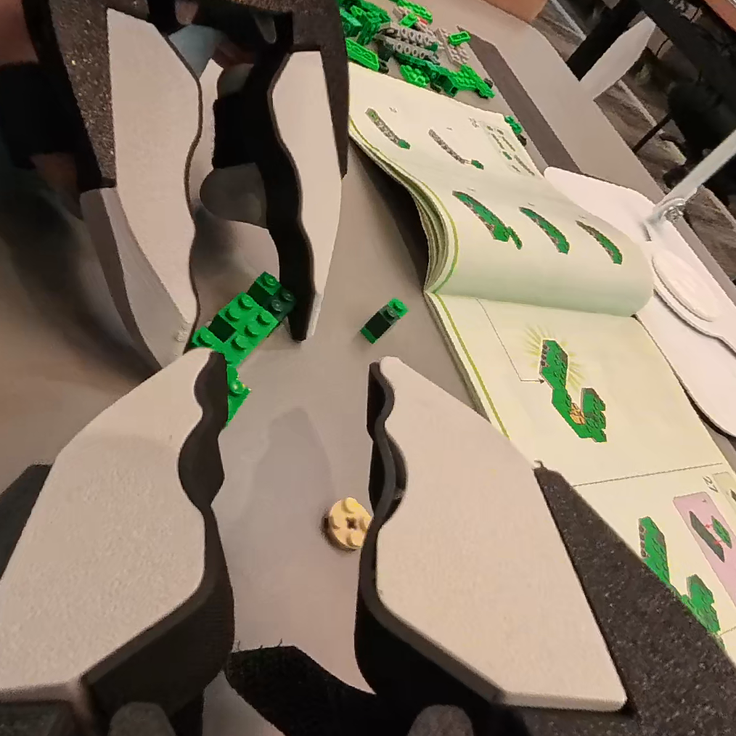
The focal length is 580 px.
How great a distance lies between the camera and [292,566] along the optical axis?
0.16 m

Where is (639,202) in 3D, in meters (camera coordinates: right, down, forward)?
(0.219, -0.134, 0.530)

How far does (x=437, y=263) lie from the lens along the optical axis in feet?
0.91

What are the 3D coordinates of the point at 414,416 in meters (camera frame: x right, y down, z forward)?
(0.007, 0.009, 0.105)

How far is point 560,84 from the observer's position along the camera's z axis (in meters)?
0.63

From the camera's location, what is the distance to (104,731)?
5.9cm

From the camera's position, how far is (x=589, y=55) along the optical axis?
2279mm

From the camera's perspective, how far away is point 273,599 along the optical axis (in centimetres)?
15.5

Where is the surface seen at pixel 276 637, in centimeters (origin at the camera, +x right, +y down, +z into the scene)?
(-2.6, 7.3, 15.0)

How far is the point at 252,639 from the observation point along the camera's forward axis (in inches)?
5.74

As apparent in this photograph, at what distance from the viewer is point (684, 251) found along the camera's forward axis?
1.707 feet

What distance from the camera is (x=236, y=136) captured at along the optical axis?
0.20m
